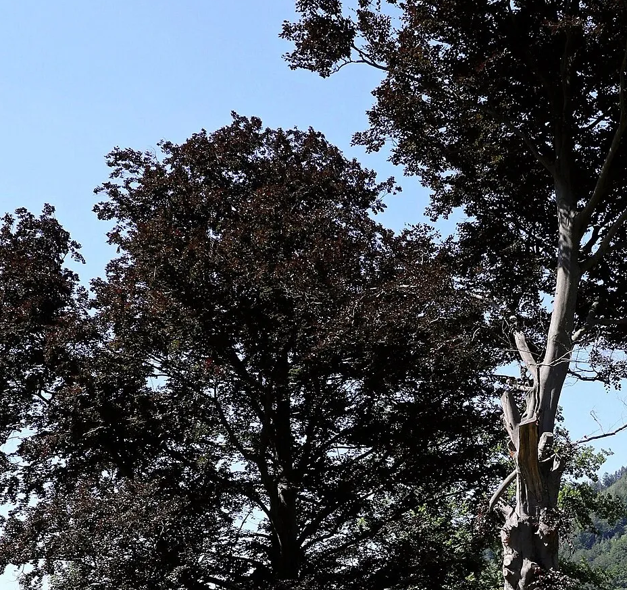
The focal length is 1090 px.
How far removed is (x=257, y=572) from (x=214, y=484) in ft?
6.94

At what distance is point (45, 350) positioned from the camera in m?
21.0

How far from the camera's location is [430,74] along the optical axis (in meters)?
13.1

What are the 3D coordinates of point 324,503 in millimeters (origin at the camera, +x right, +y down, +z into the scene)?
(256, 4120, 22199)

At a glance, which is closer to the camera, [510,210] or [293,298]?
[510,210]

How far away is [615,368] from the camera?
548 inches

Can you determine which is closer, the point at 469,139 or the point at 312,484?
the point at 469,139

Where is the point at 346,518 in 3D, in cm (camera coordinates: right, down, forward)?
(68, 440, 2208)

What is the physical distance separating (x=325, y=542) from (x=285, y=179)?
734 cm

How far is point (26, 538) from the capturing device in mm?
21040

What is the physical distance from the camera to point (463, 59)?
41.7 ft

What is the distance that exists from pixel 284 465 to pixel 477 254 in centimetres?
828

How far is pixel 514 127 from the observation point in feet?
42.4

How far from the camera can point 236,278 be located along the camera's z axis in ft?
66.2

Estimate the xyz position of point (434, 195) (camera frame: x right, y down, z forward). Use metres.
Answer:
(1.66, -1.37, 14.92)

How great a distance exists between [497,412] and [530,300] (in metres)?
5.37

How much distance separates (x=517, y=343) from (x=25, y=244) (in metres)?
12.6

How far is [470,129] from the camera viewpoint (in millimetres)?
13473

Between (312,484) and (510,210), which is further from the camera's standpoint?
(312,484)

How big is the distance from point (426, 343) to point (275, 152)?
786 centimetres

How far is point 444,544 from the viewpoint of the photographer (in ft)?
76.2
